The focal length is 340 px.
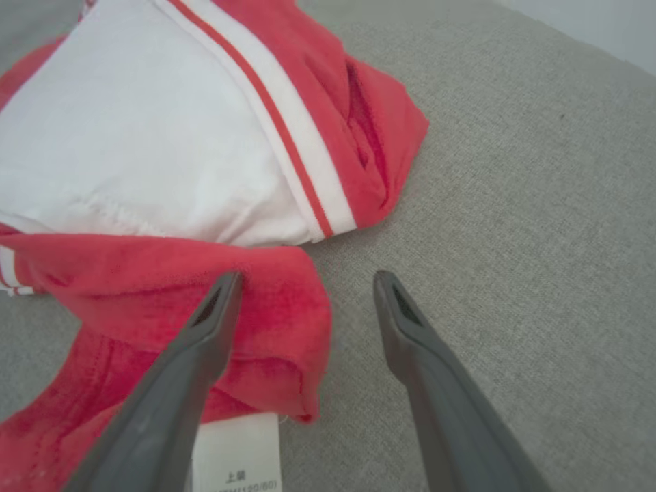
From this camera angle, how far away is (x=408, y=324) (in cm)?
8.6

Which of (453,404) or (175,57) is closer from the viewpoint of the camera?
(453,404)

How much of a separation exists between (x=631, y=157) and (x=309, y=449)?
226mm

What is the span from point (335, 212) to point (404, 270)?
45mm

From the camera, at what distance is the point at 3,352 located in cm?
13.5

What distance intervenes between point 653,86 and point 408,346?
285 mm

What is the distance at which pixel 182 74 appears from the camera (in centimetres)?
12.8

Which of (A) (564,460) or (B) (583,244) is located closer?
(A) (564,460)

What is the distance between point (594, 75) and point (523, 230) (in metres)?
0.154

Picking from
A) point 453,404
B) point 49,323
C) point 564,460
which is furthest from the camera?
point 49,323

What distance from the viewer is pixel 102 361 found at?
0.120 meters

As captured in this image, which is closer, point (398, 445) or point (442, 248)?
point (398, 445)

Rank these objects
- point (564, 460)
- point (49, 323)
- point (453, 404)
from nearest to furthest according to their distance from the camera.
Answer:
point (453, 404) → point (564, 460) → point (49, 323)

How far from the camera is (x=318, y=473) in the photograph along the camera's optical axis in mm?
111

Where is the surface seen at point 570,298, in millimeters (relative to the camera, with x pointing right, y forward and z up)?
(105, 142, -23)

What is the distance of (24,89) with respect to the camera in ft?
0.395

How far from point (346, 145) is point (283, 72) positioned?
0.117 feet

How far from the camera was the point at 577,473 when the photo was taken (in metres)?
0.111

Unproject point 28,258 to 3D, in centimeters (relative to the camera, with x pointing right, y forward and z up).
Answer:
(-10.4, 10.9, -0.4)

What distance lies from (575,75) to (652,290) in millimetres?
155

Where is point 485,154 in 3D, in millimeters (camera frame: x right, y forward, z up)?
(83, 180, 48)

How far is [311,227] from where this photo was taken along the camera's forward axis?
0.126 metres

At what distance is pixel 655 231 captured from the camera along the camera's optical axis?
0.161 metres
